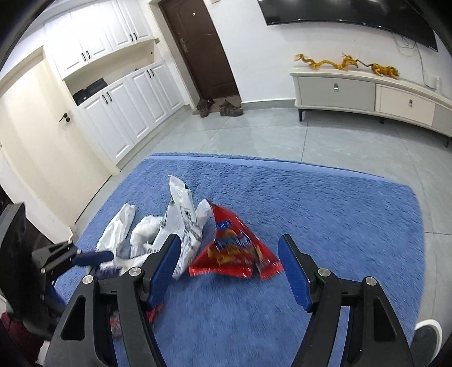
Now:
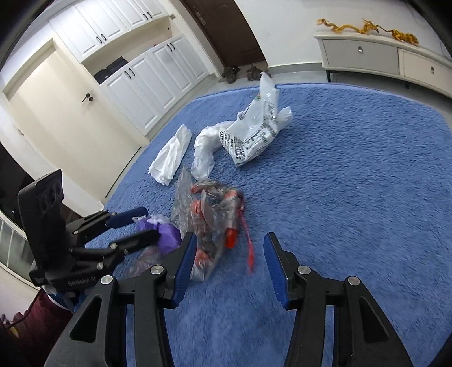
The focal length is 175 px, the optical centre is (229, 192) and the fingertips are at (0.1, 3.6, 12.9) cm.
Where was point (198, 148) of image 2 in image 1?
[133, 243]
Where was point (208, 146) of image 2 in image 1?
[142, 240]
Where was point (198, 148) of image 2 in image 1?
[134, 243]
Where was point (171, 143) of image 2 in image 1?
[115, 221]
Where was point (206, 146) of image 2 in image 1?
[139, 243]
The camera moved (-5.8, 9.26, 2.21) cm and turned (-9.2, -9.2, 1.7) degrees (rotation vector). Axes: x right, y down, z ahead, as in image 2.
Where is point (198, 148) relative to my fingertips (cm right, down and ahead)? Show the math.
Same point in image 1: (133, 243)
Lens distortion: too large to triangulate
Depth ≈ 21.0 cm
Right of the camera ≈ -3.9 cm
Down from the camera ≈ -5.4 cm
Offset = (right, down, depth) − fingertips = (-3.9, -5.4, 21.0) − (0.1, 3.6, 12.9) = (-4.0, -9.0, 8.1) cm
Between the fingers? no
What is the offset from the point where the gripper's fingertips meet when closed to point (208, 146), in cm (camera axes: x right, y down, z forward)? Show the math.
Same point in image 1: (142, 240)
Lens distortion: too large to triangulate
Depth ≈ 21.7 cm
Right of the camera = (x − centre x) × depth / focal length = (208 − 229) × 21.7 / 175 = -2.6 cm
Down from the camera = (y − centre y) × depth / focal length = (146 − 192) × 21.7 / 175 = -5.7 cm
Offset = (right, down, depth) − fingertips = (-2.6, -5.7, 21.7) − (0.1, 3.6, 12.9) = (-2.7, -9.3, 8.8) cm
Between the fingers? no
